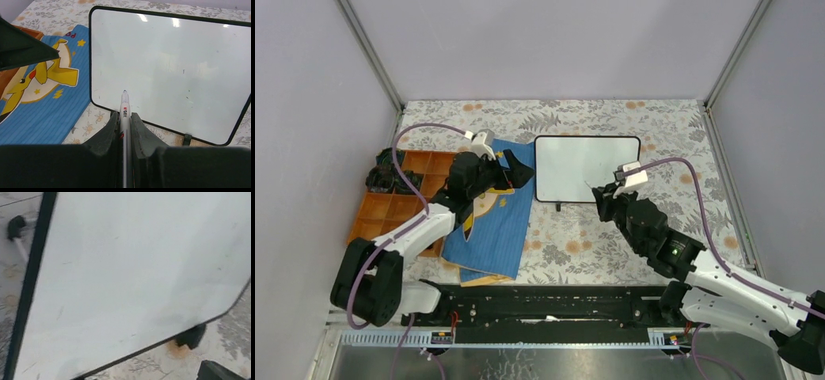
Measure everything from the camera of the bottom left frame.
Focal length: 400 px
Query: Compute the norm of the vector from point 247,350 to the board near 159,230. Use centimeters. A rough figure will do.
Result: 32
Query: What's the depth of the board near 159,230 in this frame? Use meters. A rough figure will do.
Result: 0.25
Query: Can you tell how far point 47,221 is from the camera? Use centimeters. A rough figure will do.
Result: 18
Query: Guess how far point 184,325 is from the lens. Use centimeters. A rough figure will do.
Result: 39
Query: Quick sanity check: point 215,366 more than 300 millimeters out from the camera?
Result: No
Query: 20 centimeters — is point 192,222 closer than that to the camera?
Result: No
